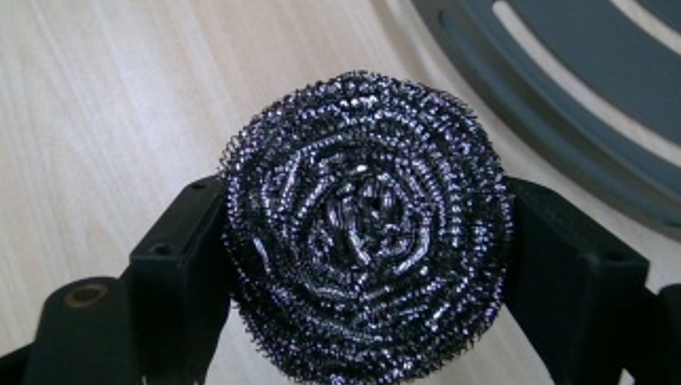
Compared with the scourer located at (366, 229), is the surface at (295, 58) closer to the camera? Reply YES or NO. NO
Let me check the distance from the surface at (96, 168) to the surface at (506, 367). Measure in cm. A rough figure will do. 19 centimeters
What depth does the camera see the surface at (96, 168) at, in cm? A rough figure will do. 19 centimeters
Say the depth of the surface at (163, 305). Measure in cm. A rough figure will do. 6 centimeters
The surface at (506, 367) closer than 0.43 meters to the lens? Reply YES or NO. YES
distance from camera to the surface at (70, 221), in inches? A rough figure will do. 8 inches
